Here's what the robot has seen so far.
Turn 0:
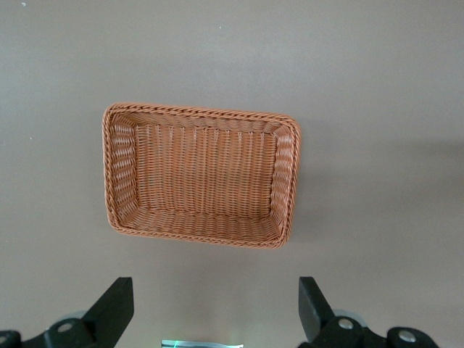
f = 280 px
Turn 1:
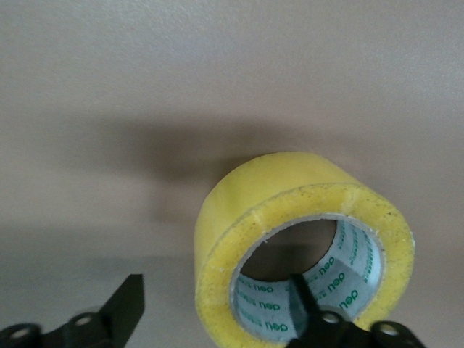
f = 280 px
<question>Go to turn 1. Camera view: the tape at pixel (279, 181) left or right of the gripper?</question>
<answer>right</answer>
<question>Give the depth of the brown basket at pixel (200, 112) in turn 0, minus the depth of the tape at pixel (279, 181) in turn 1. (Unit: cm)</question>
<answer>32.0</answer>
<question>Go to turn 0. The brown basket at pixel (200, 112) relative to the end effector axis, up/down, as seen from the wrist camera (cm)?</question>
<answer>up 14.0</answer>
